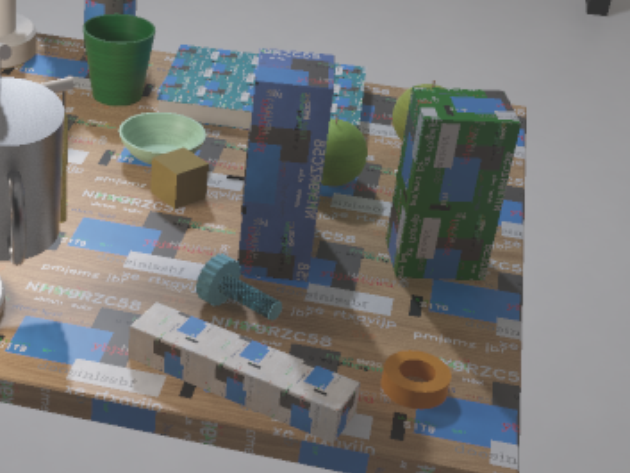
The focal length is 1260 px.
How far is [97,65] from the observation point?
1.484 m

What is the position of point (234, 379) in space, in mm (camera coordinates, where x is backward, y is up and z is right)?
(-1063, -121, -68)

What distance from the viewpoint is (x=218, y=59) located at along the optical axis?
1.598 metres

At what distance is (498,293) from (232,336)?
0.305m

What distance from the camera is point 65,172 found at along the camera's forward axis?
3.671 ft

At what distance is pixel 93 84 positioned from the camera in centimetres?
151.1

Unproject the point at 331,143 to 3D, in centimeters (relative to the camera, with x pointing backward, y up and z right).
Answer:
(-136.2, 10.0, 1.7)

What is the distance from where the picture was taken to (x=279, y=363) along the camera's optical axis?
1071 millimetres

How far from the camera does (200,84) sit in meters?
1.532

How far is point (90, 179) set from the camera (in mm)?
1363

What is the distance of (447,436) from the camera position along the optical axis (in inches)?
42.27

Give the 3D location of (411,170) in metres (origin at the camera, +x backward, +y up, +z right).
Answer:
(-1.219, 0.063, 0.091)

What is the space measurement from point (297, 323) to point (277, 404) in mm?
142

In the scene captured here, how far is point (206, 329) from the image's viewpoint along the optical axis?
1.099m
